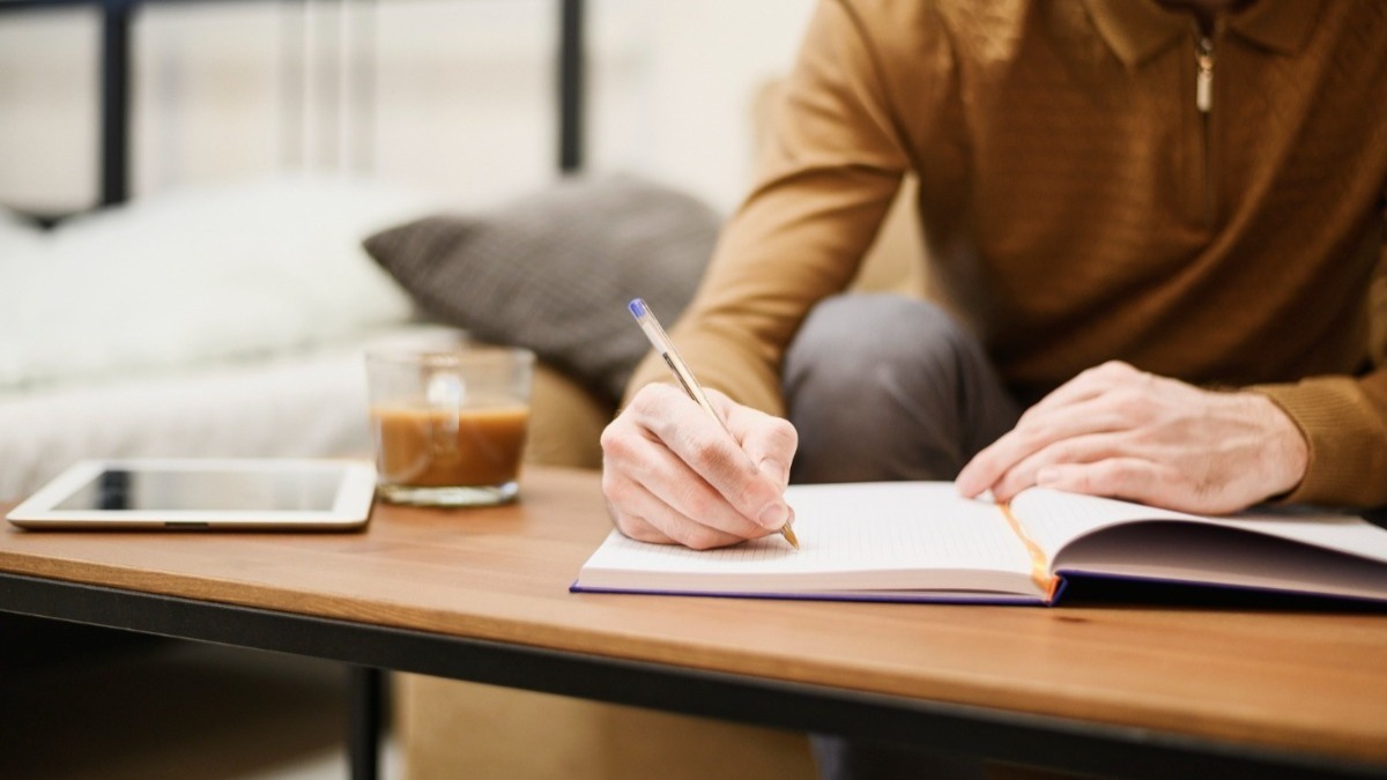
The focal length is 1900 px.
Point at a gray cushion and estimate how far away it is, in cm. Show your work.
Location: (560, 269)
Edges: (393, 275), (706, 261)
Apparent size = √((706 − 393)² + (275 − 261)²) = 313 px
True size ≈ 27.3 cm
Depth = focal length × true size / apparent size = 1900 × 27.3 / 313 = 165.7 cm
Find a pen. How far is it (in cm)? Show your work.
Location: (685, 377)
Edges: (632, 302), (796, 549)
Apparent size = √((796 − 632)² + (549 − 302)²) = 296 px
True size ≈ 14.4 cm
Depth = focal length × true size / apparent size = 1900 × 14.4 / 296 = 92.4 cm
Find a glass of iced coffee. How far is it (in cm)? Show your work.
Location: (449, 422)
Edges: (418, 504), (476, 344)
Apparent size = √((476 − 418)² + (504 − 344)²) = 170 px
True size ≈ 9.8 cm
Depth = focal length × true size / apparent size = 1900 × 9.8 / 170 = 109.5 cm
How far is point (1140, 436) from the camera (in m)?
0.966
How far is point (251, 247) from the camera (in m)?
1.919
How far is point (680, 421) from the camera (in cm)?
89.0
